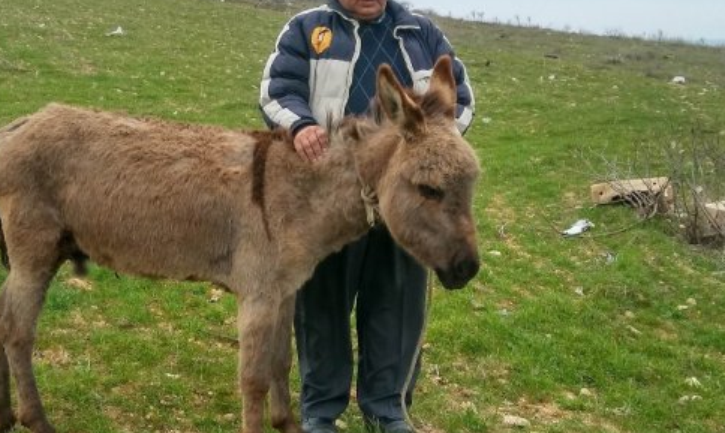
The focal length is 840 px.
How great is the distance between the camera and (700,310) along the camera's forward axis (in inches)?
329

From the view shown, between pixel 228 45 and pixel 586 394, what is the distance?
21558 millimetres

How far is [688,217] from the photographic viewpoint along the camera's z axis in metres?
10.3

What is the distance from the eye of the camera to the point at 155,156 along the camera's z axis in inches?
180

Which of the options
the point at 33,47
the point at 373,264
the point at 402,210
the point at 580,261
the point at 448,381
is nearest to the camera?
the point at 402,210

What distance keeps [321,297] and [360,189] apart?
97 centimetres

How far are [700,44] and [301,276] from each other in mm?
42023

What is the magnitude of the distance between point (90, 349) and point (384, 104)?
129 inches

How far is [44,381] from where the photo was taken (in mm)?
5509

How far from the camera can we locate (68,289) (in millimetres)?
7200

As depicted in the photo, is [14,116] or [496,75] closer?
[14,116]

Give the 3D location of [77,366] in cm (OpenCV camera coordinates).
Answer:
(-200, 105, 583)

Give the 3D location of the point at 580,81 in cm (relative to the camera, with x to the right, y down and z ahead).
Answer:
(589, -365, 2308)

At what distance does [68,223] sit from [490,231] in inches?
261

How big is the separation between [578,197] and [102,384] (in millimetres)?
8102

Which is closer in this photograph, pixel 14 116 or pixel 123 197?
pixel 123 197

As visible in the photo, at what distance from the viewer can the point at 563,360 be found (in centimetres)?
685

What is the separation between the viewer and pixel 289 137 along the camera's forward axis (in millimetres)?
4589

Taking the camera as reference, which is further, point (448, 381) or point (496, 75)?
point (496, 75)

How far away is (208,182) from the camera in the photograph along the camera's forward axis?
178 inches

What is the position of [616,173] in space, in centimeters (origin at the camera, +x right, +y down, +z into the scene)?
(343, -59, 1160)

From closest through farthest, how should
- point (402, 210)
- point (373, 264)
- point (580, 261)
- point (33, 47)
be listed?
point (402, 210)
point (373, 264)
point (580, 261)
point (33, 47)

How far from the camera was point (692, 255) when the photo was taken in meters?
9.83
